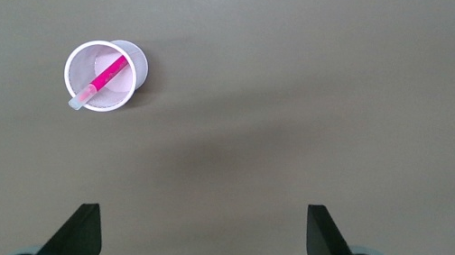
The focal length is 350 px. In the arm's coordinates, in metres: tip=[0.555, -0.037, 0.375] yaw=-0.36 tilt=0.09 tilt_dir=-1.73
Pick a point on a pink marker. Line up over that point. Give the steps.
Pink marker: at (85, 95)
Going straight down, the gripper lands at: (216, 77)
Error right in the picture ≈ -0.162 m
Error up in the picture ≈ -0.001 m
Picture right, in the arm's axes = (cos(yaw), sin(yaw)) = (cos(-0.36), sin(-0.36)) = (0.936, -0.352)
Picture up, in the arm's axes = (-sin(yaw), cos(yaw)) = (0.352, 0.936)
Move = error right × picture right + error up × picture up = -0.162 × (0.936, -0.352) + (-0.001) × (0.352, 0.936) = (-0.152, 0.056) m
Target = tip + move = (0.555, -0.037) + (-0.152, 0.056) = (0.403, 0.019) m
Distance to move = √((-0.152)² + 0.056²) = 0.162 m
Lined up to begin with (within 0.02 m)? 0.162 ≥ 0.02, so no
